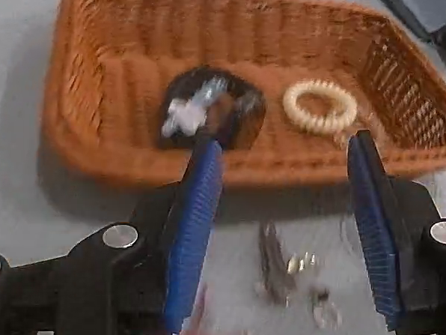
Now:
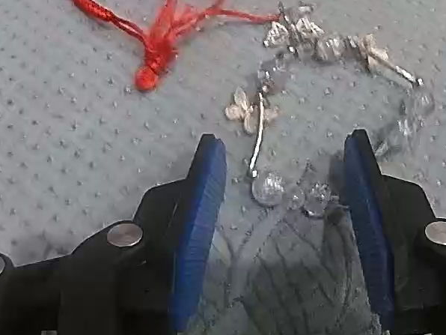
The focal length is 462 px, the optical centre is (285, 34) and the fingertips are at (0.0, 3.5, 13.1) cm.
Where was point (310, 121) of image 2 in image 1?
out of view
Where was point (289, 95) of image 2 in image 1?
out of view
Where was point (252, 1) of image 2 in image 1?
[214, 331]
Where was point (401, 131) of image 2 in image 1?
out of view
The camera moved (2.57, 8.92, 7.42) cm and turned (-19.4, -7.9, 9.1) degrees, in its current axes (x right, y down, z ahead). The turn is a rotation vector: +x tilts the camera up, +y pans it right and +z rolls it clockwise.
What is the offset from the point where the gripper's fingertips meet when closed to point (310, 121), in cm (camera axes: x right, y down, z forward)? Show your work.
Match in image 1: out of view, so can't triangulate
Estimated depth ≈ 13.8 cm
Right of the camera = (x - centre x) * depth / focal length = (310 - 285) * 13.8 / 462 = 0.7 cm
Down from the camera = (y - centre y) * depth / focal length = (121 - 34) * 13.8 / 462 = 2.6 cm
From the fingertips = (right, down, depth) - fingertips = (0.7, 2.6, 13.8) - (0.0, 3.5, 13.1) = (0.7, -0.9, 0.7) cm
Between the fingers? maybe
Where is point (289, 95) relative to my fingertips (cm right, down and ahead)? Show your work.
Match in image 1: out of view, so can't triangulate
Estimated depth ≈ 14.3 cm
Right of the camera = (x - centre x) * depth / focal length = (289 - 285) * 14.3 / 462 = 0.1 cm
Down from the camera = (y - centre y) * depth / focal length = (95 - 34) * 14.3 / 462 = 1.9 cm
From the fingertips = (right, down, depth) - fingertips = (0.1, 1.9, 14.3) - (0.0, 3.5, 13.1) = (0.1, -1.6, 1.2) cm
Between the fingers? no
